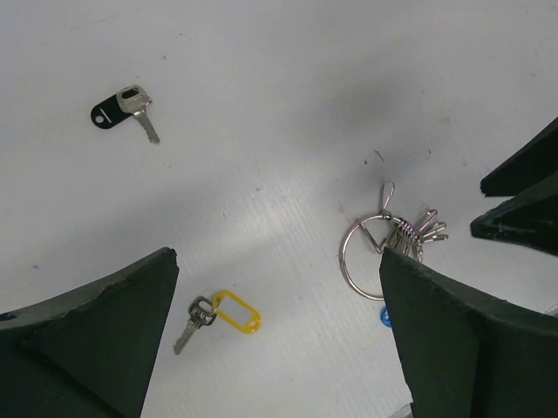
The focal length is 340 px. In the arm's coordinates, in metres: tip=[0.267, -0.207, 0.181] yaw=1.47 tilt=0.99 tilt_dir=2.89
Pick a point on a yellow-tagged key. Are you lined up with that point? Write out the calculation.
Yellow-tagged key: at (253, 326)
Going straight down, the gripper lands at: (242, 249)
Offset right in the image: about 0.012 m
Offset up in the image: about -0.068 m
Image right, in the arm's axes = (cos(yaw), sin(yaw)) = (cos(1.47), sin(1.47)) = (0.101, 0.995)
Image up, in the arm's axes = (-sin(yaw), cos(yaw)) = (-0.995, 0.101)
Move = offset right * image right + offset up * image up = 0.012 * (0.101, 0.995) + (-0.068) * (-0.995, 0.101) = (0.069, 0.005) m
Goal = tip + move = (0.267, -0.207) + (0.069, 0.005) = (0.336, -0.202) m
Length of the move = sqrt(0.069^2 + 0.005^2) = 0.069 m
Lined up (within 0.02 m)? 0.069 >= 0.02, so no
